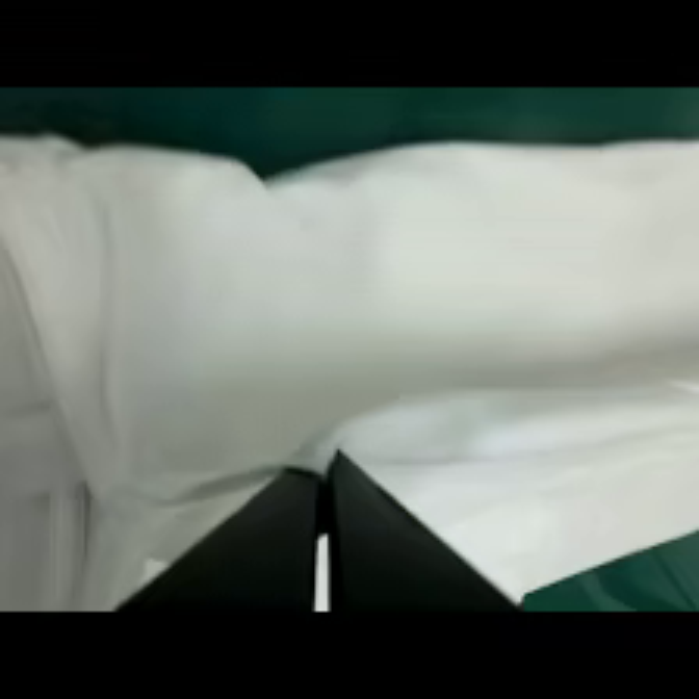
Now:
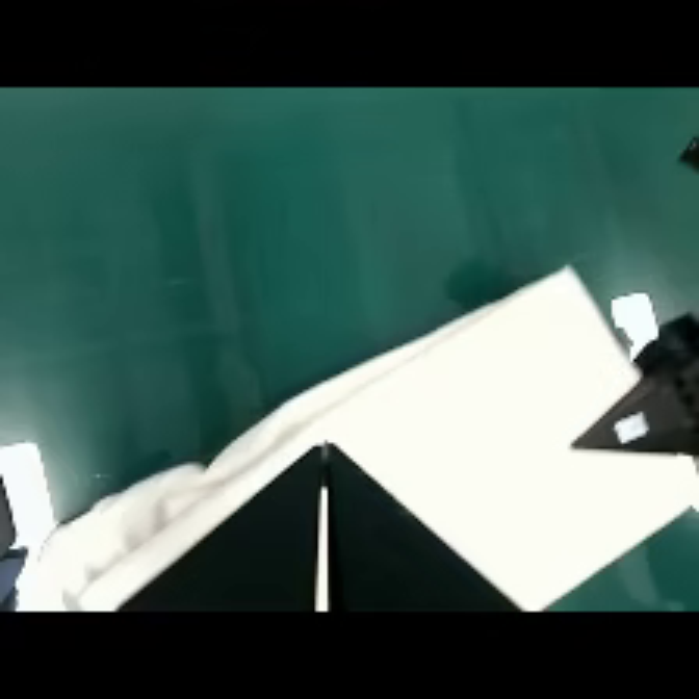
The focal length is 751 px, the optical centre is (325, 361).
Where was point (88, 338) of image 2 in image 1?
out of view
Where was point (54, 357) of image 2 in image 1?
out of view
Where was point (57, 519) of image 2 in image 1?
out of view
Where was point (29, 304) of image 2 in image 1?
out of view
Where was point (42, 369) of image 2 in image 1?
out of view
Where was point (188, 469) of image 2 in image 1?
[157, 176]
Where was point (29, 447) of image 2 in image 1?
out of view
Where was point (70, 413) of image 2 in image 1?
out of view
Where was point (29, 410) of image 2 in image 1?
out of view
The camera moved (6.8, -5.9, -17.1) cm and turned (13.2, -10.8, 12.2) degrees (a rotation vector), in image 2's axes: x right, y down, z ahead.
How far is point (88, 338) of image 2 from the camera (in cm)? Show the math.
In image 1: out of view, so can't triangulate
Estimated depth ≈ 45.9 cm
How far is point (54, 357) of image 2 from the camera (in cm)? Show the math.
In image 1: out of view, so can't triangulate
Estimated depth ≈ 45.2 cm
